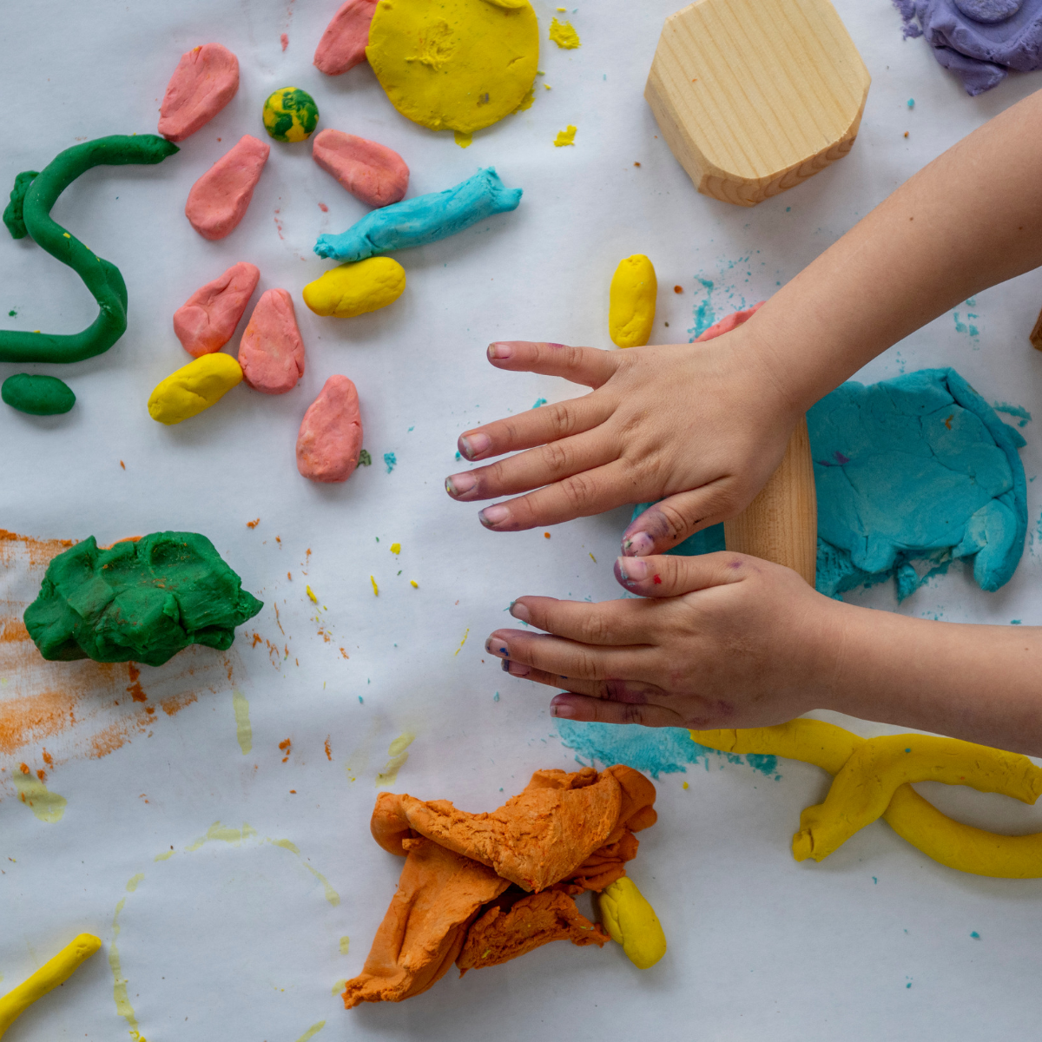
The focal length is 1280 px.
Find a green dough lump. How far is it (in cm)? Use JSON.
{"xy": [139, 600], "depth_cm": 45.2}
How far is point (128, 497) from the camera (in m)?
0.479
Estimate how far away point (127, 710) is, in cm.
47.8
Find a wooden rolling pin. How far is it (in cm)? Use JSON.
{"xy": [783, 512], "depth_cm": 44.3}
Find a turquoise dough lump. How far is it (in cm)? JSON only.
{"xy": [908, 484], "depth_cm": 47.1}
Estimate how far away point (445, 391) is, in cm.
48.4
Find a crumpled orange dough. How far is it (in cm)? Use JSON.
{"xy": [488, 865], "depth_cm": 45.3}
